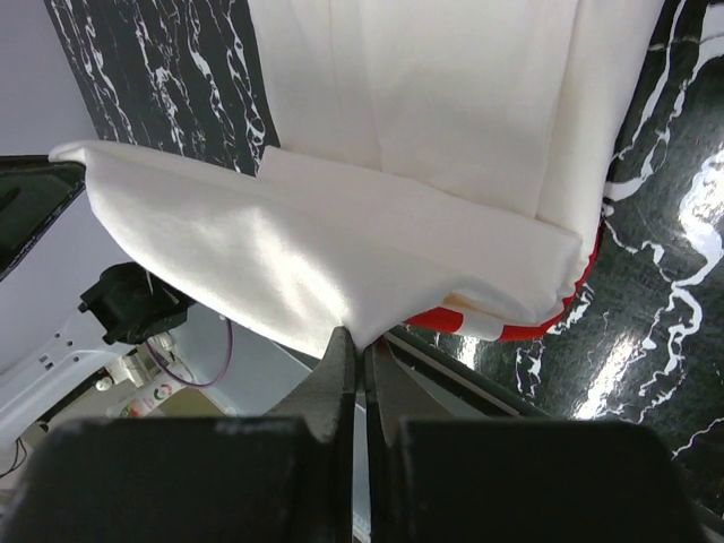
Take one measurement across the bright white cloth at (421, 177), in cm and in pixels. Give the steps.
Actual size ≈ 25.1 cm
Edge pixels: (86, 177), (604, 177)
Size in the image = 604 - 86 = 518 px
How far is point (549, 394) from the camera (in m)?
0.315
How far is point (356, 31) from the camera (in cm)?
26.1
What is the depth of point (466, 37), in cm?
22.0
